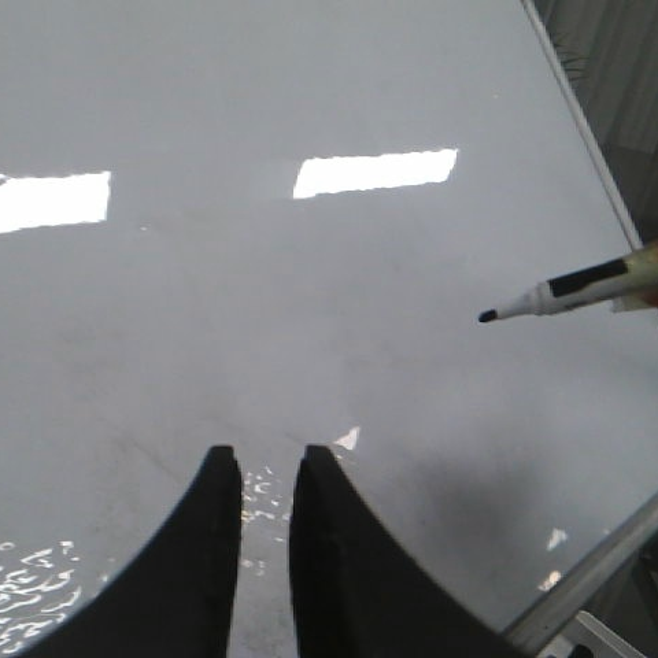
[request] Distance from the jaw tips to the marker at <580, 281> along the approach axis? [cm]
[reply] Along the gripper's pointing direction, the marker at <580, 281> lies ahead of the fingertips by 16 cm.
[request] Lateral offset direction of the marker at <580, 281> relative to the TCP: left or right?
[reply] The lateral correction needed for the marker at <580, 281> is to the right.
